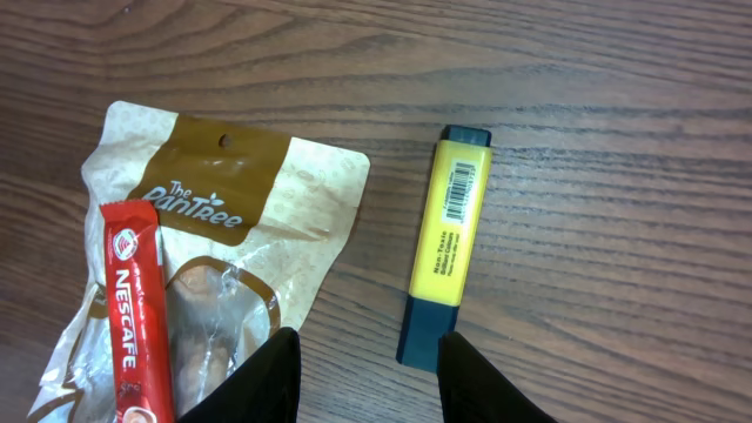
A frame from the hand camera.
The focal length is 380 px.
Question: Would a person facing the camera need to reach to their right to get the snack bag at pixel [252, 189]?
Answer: yes

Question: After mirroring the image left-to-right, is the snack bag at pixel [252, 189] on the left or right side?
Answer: right

